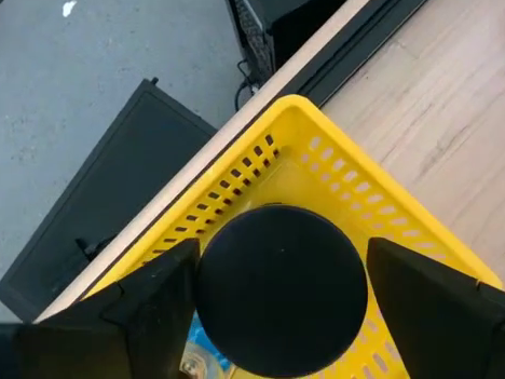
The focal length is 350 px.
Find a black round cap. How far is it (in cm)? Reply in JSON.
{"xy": [278, 287], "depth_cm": 8.6}
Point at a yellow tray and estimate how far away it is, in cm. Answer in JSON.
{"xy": [355, 175], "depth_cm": 14.0}
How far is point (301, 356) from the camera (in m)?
0.085
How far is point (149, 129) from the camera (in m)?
0.555
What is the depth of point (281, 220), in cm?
8.8
